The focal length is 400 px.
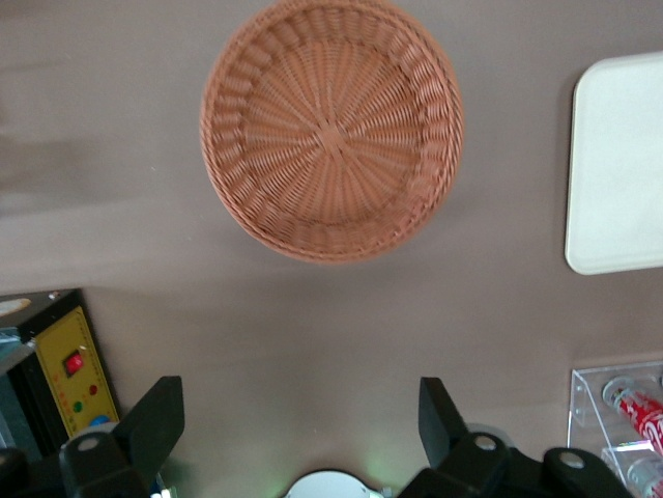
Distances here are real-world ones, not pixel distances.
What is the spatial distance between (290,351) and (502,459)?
51.4cm

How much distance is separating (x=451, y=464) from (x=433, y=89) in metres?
0.425

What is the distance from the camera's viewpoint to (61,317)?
20.60 inches

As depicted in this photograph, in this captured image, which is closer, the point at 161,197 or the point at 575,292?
the point at 161,197

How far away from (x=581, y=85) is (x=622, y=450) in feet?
1.858

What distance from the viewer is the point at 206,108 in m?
0.436

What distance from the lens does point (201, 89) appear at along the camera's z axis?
0.481 metres

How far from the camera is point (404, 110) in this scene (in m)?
0.475

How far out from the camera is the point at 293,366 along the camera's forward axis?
60.0 cm

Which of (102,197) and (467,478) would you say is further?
(102,197)

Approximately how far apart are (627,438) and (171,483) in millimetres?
747

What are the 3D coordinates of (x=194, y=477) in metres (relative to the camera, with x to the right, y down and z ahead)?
(-0.235, 0.373, 0.668)

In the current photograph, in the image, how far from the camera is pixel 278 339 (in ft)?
1.925

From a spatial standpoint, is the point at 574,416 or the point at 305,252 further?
the point at 574,416

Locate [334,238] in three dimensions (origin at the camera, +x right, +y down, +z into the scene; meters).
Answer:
(0.000, -0.021, 0.508)

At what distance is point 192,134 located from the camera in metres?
0.497

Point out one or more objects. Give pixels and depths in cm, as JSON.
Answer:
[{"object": "basket", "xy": [333, 130], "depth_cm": 48.6}]

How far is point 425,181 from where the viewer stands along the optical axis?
48.0 cm
